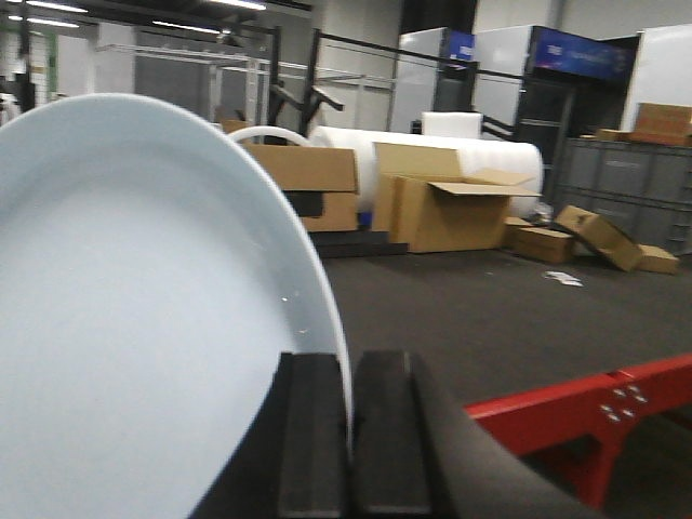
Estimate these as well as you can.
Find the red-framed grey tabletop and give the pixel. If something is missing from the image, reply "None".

(x=563, y=406)

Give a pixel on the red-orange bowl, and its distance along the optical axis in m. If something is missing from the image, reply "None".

None

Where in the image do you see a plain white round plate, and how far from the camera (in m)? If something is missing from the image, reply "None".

(x=142, y=324), 0.17 metres

